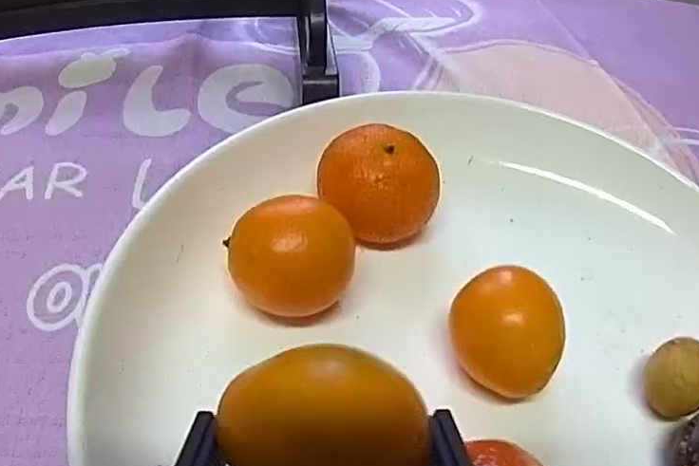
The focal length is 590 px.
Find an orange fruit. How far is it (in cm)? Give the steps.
Location: (380, 176)
Edge pixels: (341, 134), (422, 228)
Size in pixels = √((422 - 341)² + (228 - 134)²) = 124 px
Actual size ≈ 4.4 cm
Depth = focal length × actual size / size in pixels = 590 × 4.4 / 124 = 20.9 cm
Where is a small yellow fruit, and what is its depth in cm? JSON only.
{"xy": [681, 373], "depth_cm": 15.9}
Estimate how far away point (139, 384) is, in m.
0.153
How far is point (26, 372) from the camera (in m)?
0.172
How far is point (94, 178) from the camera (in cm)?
22.6
